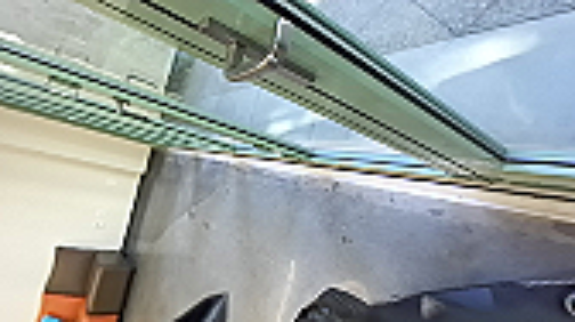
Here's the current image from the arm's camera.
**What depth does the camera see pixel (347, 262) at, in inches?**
59.8 in

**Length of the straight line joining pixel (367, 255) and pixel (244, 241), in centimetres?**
111.7 cm

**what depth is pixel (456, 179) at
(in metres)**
1.200 m

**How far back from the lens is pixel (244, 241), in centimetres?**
230.0 cm

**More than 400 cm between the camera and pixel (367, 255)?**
no

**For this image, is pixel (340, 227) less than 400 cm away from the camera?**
yes

